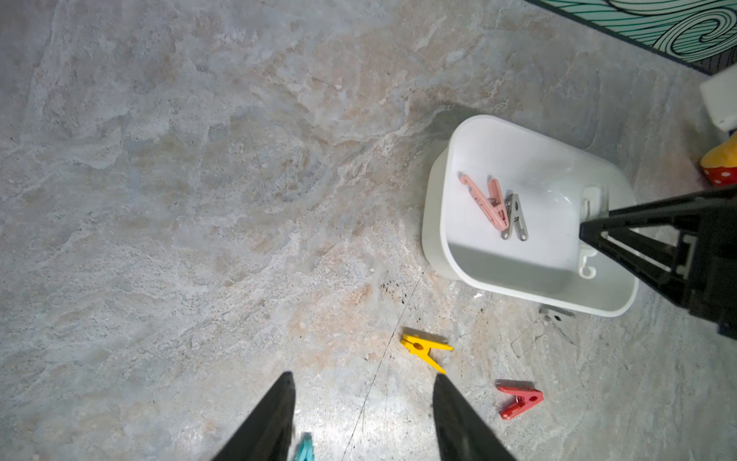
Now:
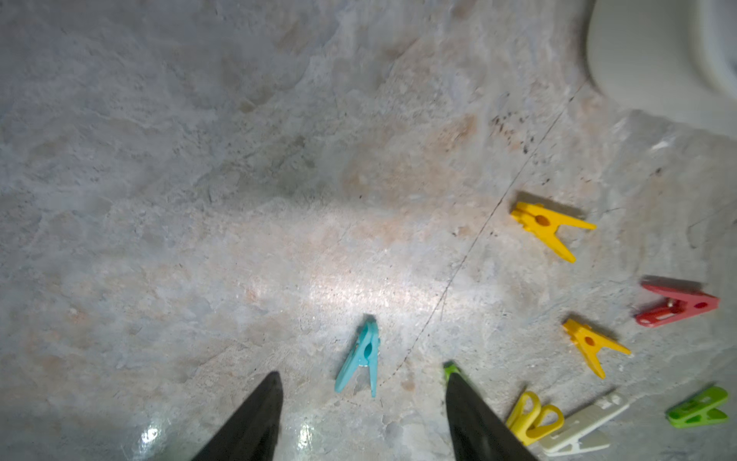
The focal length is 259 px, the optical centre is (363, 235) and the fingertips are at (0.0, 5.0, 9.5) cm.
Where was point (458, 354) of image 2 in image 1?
out of view
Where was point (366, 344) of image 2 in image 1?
[302, 459]
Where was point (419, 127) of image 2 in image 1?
[338, 291]
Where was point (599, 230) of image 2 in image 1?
[458, 349]
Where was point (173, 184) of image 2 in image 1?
[165, 335]
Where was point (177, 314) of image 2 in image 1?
[138, 449]
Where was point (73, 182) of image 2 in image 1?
[85, 338]
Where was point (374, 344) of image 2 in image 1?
[309, 460]
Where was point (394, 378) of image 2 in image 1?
out of view
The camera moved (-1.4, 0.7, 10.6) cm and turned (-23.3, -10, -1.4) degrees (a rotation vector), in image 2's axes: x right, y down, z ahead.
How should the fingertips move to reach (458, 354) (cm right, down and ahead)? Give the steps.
Same point in image 1: out of view, so can't triangulate
Depth: about 20.5 cm
Right of the camera: about 7.5 cm
Down from the camera: about 8.9 cm
Offset = (right, down, depth) - fingertips = (7.5, 8.9, 20.5) - (0.0, 5.0, 9.5) = (7.5, 3.9, 11.0) cm
Between the fingers? no
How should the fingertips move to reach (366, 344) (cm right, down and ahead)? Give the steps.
Same point in image 1: (302, 459)
Lens distortion: small, but non-square pixels can throw off triangulation
Depth: about 18.3 cm
Right of the camera: about 0.2 cm
Down from the camera: about 7.2 cm
Offset = (right, down, depth) - fingertips = (0.2, 7.2, 18.3) - (0.0, 5.0, 9.5) = (0.2, 2.2, 8.8) cm
Between the fingers? no
